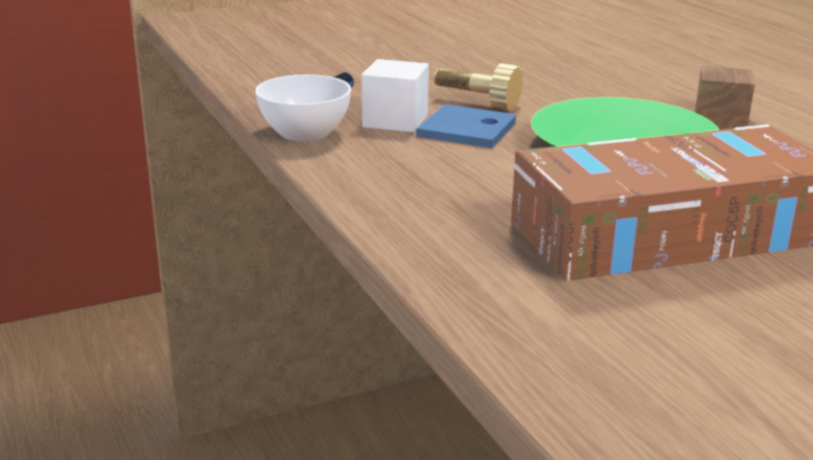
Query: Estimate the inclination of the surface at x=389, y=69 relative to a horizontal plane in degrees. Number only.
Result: 0
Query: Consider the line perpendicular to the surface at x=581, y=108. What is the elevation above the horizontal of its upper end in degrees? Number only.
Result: 62
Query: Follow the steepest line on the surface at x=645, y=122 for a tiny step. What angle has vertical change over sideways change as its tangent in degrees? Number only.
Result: 25
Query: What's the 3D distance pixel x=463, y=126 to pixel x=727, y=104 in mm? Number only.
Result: 263
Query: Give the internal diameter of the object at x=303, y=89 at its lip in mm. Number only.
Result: 88
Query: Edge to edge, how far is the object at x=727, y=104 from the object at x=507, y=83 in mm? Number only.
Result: 179
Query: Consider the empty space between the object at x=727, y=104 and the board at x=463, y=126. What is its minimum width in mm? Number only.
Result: 180
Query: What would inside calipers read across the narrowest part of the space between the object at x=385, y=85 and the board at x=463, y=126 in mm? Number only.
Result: 6
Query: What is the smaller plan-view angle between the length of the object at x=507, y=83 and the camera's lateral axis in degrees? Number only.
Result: 27
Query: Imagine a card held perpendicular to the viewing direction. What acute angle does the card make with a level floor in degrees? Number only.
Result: 64
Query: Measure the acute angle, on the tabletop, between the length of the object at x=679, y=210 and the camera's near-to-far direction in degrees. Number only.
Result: 73
